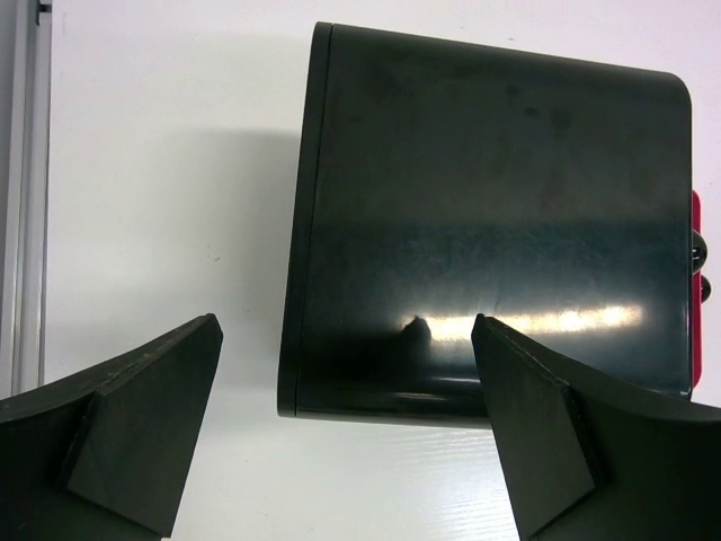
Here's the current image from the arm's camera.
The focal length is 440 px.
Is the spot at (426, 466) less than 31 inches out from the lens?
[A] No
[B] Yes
[B] Yes
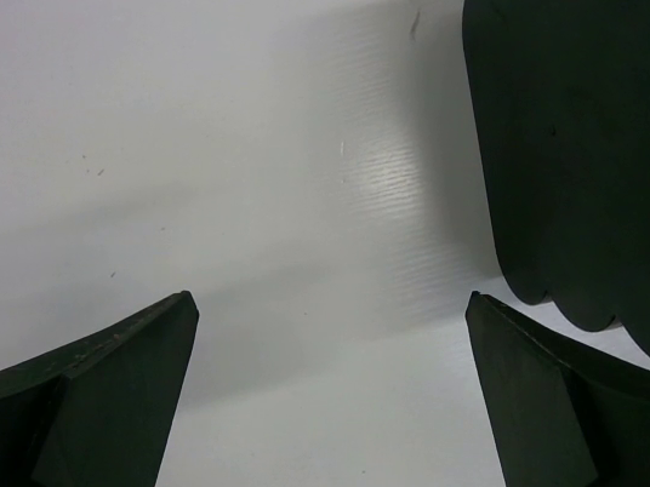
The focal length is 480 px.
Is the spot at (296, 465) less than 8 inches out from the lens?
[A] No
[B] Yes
[A] No
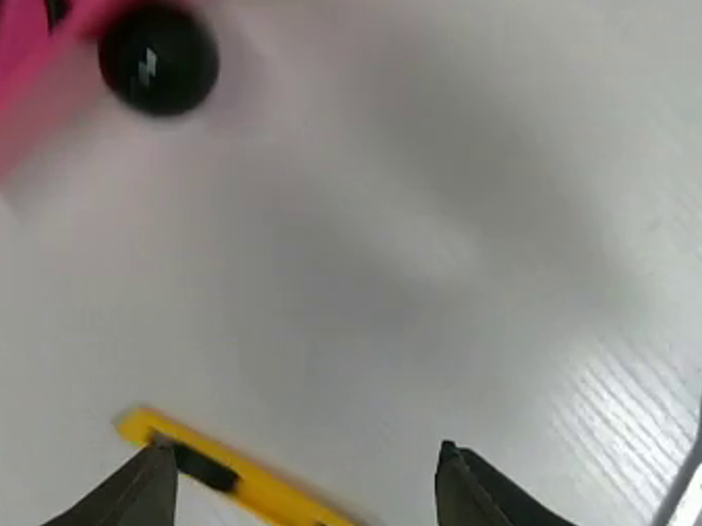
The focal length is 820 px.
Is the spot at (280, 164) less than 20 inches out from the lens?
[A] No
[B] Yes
[B] Yes
